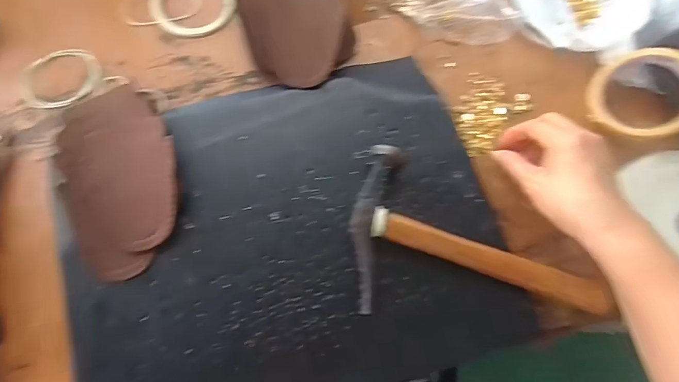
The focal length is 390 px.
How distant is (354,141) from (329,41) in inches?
4.76

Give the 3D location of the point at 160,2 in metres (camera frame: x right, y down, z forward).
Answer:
(-0.218, -0.228, 0.441)

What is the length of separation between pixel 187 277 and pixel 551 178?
34.1 centimetres

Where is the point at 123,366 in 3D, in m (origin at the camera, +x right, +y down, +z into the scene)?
(-0.182, 0.147, 0.313)

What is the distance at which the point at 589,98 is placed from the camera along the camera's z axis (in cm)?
46.3

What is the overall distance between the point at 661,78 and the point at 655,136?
89 mm

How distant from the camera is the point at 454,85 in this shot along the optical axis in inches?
17.96

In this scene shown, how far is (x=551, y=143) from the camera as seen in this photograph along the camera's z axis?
37.3cm

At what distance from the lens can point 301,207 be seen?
38.0cm

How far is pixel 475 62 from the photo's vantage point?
18.60 inches

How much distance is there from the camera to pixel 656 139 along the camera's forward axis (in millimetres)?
451

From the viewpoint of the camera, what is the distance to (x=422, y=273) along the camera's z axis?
14.66 inches

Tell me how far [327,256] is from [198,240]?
12.3 centimetres

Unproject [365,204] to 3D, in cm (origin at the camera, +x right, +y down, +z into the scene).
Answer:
(2.2, 1.2, 36.2)

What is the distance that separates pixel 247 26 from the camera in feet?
1.38

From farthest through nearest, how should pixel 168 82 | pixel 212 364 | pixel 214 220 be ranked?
pixel 168 82, pixel 214 220, pixel 212 364

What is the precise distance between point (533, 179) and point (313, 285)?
224 millimetres

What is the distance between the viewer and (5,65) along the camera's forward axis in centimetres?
40.7

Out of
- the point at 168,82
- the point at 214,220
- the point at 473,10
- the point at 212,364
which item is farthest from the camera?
the point at 473,10

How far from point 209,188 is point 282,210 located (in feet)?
0.25

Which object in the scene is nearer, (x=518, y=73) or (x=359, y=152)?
(x=359, y=152)

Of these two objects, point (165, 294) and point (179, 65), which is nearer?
point (165, 294)
